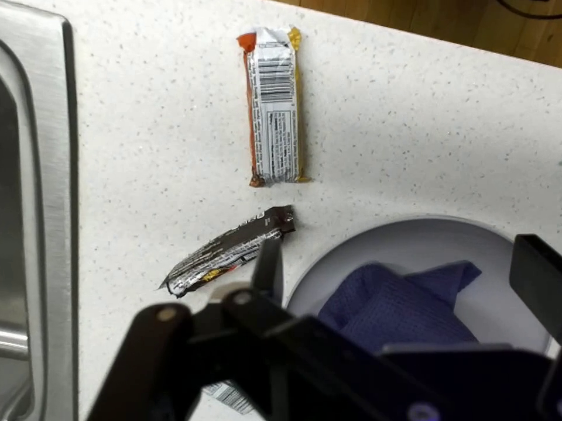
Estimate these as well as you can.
From the orange-silver bar at (x=276, y=111) to the cloth at (x=389, y=310) it is 0.185 meters.
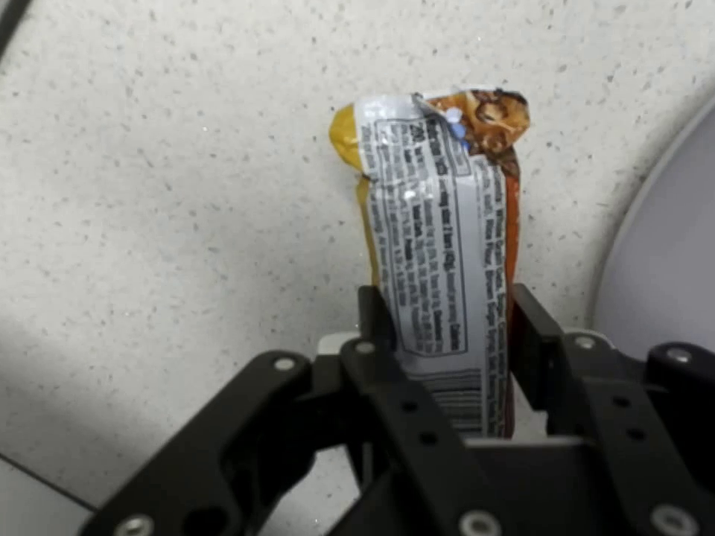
From the spot at pixel (x=667, y=45) to the wrapped snack bar at (x=436, y=222) it is 0.118 meters.
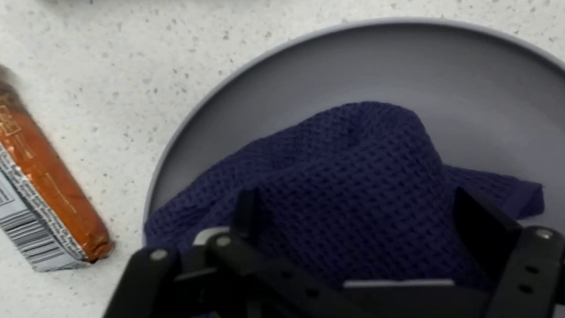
From the navy waffle-weave cloth at (x=364, y=161) to the grey plate at (x=505, y=100) it is 0.086 meters.
